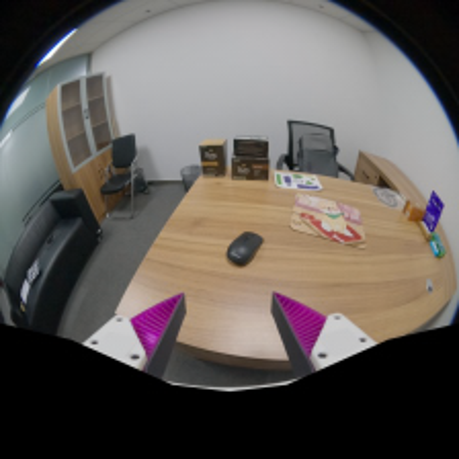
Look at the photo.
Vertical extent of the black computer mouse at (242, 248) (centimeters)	3.2
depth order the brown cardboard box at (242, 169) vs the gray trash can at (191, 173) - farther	gray trash can
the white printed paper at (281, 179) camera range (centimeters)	70.6
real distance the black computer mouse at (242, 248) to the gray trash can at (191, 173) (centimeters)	180.0
